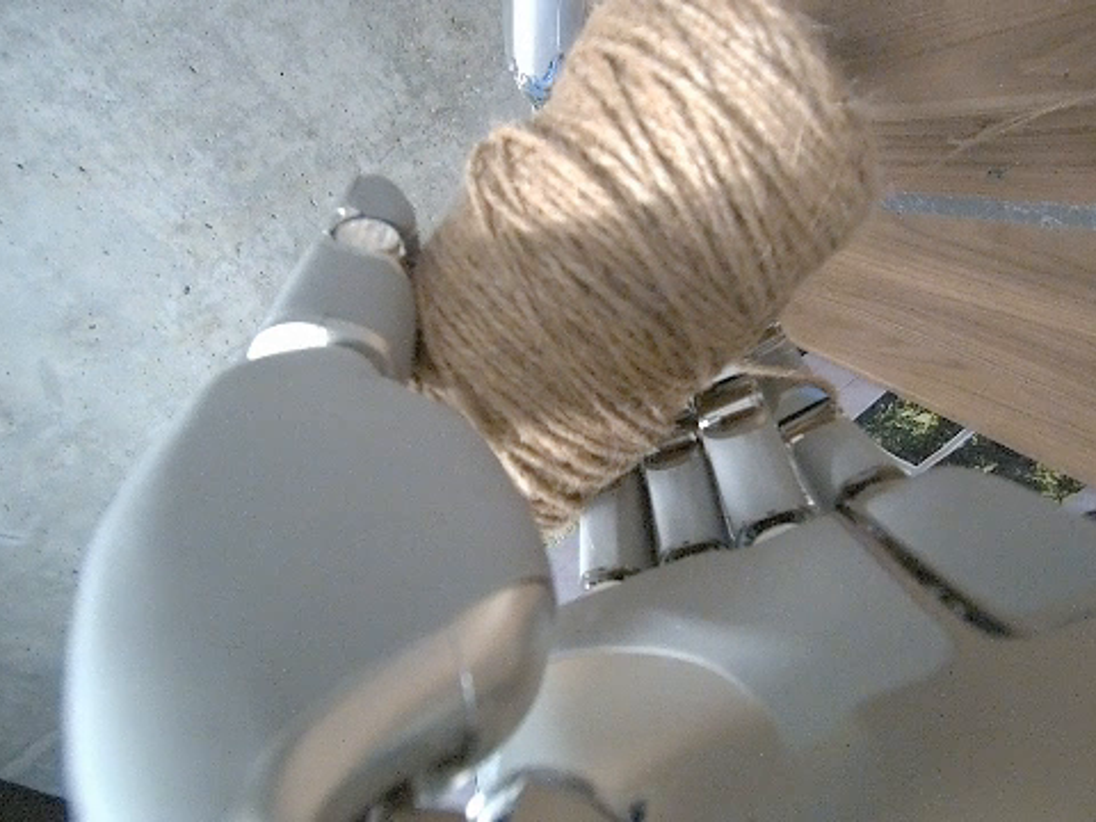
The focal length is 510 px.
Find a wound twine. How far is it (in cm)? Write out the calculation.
Position in the image: (654, 206)
Endpoints: (508, 126), (752, 343)
Size in the image = √((752 - 508)² + (343 - 126)²) = 327 px
True size ≈ 5.8 cm
Distance = focal length · true size / size in the image = 510 · 5.8 / 327 = 9.0 cm
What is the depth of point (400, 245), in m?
0.098
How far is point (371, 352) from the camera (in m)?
0.074
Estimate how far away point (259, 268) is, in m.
0.782
